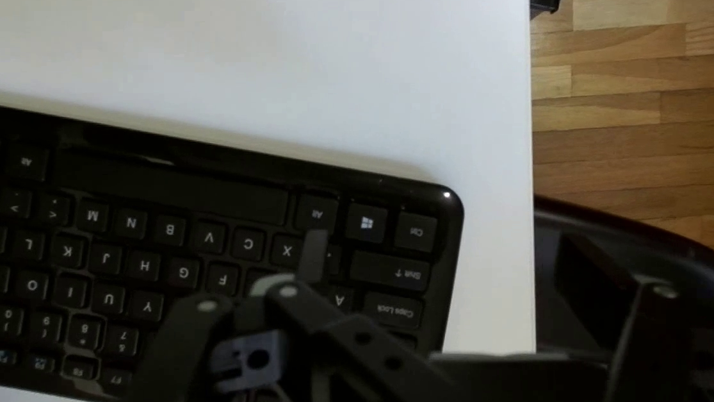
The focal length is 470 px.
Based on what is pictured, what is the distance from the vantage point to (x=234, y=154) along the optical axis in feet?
0.739

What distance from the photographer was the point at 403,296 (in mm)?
229

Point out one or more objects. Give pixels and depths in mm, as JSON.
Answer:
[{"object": "corner control key", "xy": [415, 232], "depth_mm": 226}, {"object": "Shift key", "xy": [390, 270], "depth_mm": 227}]

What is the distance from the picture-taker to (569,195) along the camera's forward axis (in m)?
0.933

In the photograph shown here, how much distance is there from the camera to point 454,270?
0.761 feet

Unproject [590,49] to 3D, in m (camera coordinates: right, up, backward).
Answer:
(0.441, 0.287, -0.898)

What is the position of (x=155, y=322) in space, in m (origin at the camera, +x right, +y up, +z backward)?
(-0.099, -0.060, -0.229)

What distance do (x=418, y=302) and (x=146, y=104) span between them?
0.167m

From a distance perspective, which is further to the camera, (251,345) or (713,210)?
(713,210)

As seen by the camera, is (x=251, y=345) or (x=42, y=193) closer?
(x=251, y=345)

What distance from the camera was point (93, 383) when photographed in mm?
230

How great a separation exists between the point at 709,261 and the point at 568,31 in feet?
2.367

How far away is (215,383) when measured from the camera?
0.322ft

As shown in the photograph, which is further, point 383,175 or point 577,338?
point 577,338

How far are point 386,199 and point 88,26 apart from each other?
0.557 ft

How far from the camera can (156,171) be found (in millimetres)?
224

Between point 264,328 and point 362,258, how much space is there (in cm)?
11.6

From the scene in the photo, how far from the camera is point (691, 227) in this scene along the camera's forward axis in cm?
93.7
